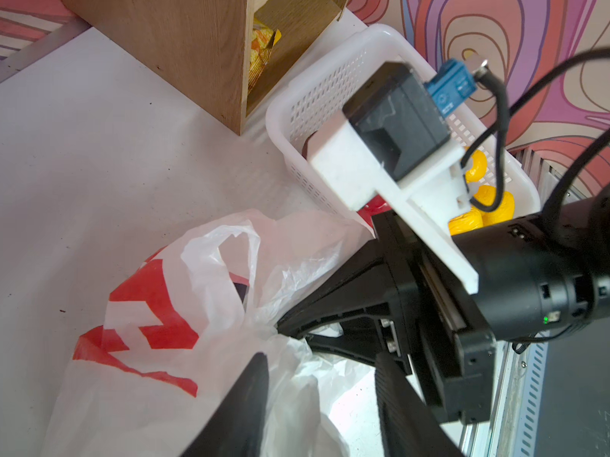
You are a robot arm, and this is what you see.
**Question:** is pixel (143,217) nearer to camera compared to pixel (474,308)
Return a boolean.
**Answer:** False

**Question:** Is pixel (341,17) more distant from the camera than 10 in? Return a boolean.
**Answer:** True

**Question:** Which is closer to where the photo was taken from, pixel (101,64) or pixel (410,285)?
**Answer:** Depth-wise, of pixel (101,64) and pixel (410,285), the nearer is pixel (410,285).

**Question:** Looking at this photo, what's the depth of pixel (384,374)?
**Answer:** Relative to the camera, pixel (384,374) sits at a depth of 3.3 in.

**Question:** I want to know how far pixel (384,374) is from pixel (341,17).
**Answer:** The distance separating pixel (384,374) and pixel (341,17) is roughly 22.2 in.

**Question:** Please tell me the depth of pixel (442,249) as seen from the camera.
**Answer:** The scene depth at pixel (442,249) is 4.0 in.

